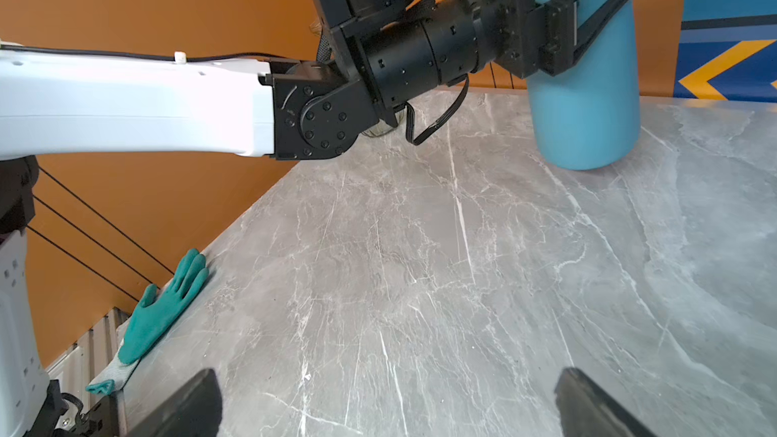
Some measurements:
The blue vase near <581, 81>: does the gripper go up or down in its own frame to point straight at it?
up

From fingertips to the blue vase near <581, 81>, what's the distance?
approximately 30 centimeters

